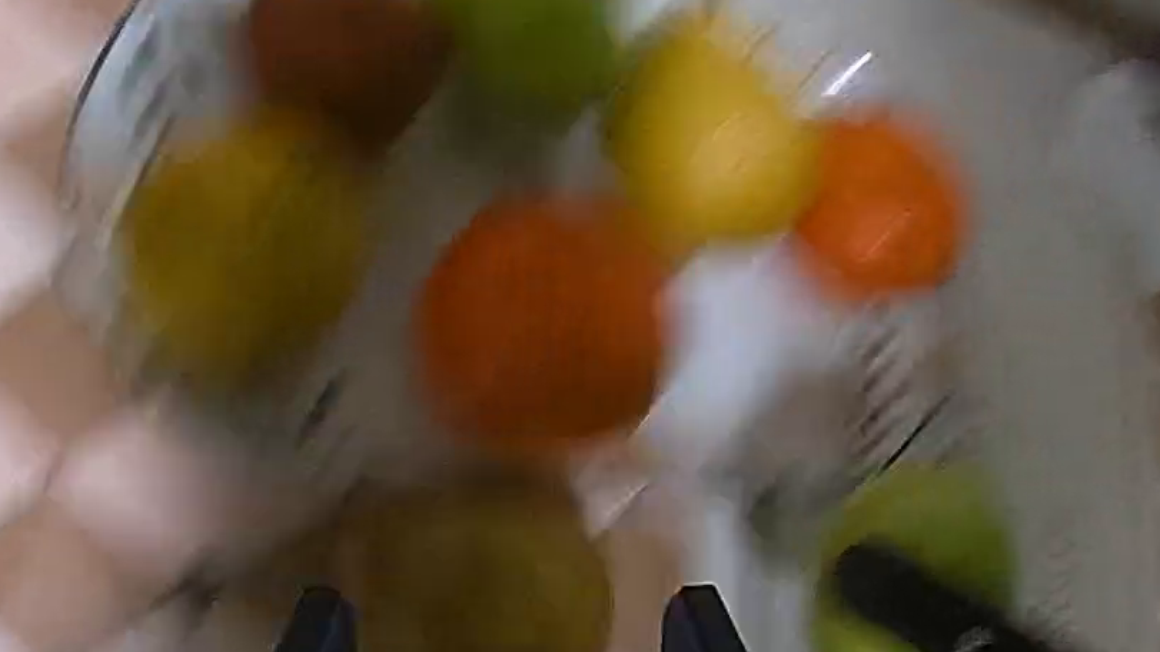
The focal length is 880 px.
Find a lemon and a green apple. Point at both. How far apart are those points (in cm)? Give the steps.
Lemon: at (242, 238), depth: about 17.6 cm
Green apple: at (941, 515), depth: about 18.2 cm
Offset across the image: about 16.6 cm
Depth offset = 18.2 - 17.6 = 0.6 cm
Distance = sqrt(offset across the image^2 + depth offset^2) = sqrt(16.6^2 + 0.6^2) = 16.6 cm
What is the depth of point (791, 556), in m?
0.272
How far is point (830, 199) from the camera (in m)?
0.243
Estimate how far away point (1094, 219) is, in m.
0.348
